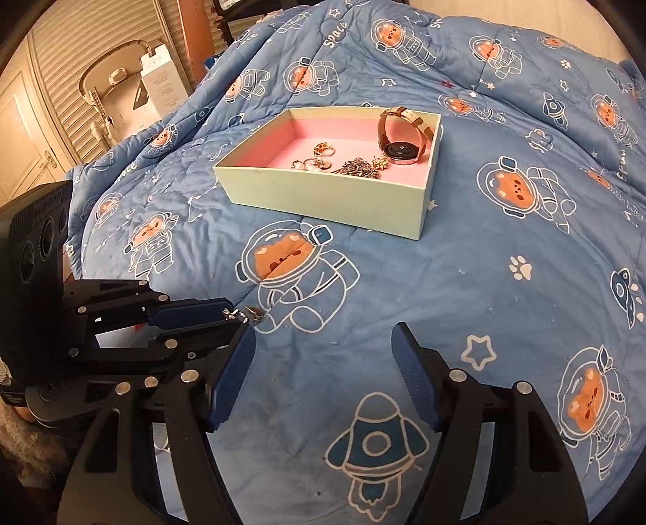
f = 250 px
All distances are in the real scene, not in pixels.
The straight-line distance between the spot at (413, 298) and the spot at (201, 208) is 243 mm.
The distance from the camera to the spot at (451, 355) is 116 mm.
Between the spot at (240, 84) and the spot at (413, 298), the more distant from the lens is the spot at (240, 84).
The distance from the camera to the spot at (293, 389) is 123 mm.
